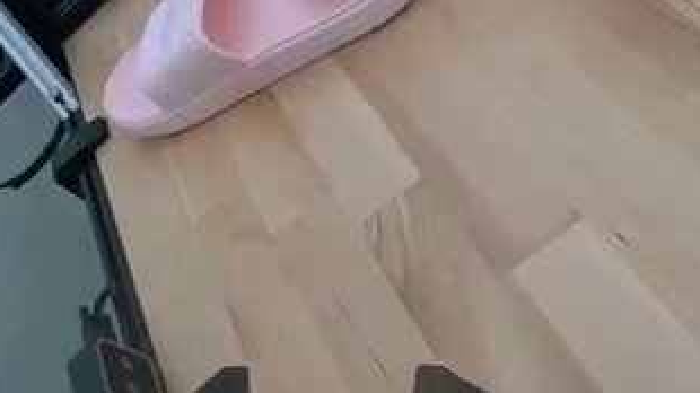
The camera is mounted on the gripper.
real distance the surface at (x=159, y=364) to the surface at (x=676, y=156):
0.302 meters.
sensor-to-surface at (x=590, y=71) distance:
0.390 meters.
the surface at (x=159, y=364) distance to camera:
0.436 meters.
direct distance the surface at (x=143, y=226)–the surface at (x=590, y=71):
0.302 meters.
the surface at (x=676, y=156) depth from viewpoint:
0.346 meters.
